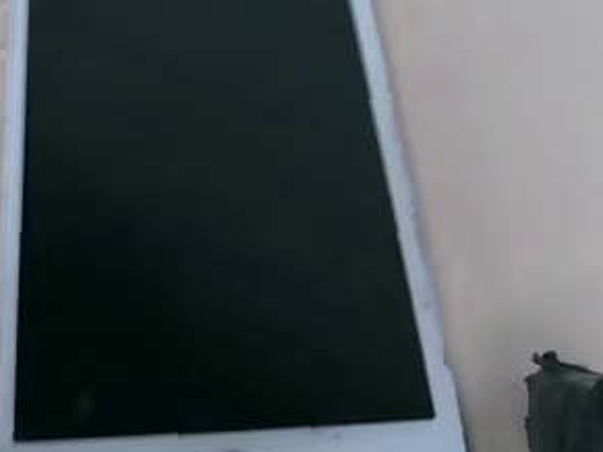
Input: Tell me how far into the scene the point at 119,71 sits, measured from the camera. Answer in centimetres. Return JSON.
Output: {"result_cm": 12.0}
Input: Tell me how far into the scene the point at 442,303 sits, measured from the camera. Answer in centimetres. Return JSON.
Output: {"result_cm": 11.4}
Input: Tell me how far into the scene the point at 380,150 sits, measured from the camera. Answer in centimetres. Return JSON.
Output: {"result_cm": 11.9}
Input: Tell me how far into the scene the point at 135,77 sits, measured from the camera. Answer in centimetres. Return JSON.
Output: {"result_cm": 12.0}
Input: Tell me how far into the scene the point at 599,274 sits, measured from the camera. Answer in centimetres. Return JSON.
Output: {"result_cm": 12.0}
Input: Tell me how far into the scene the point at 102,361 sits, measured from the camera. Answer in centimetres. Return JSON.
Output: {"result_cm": 9.5}
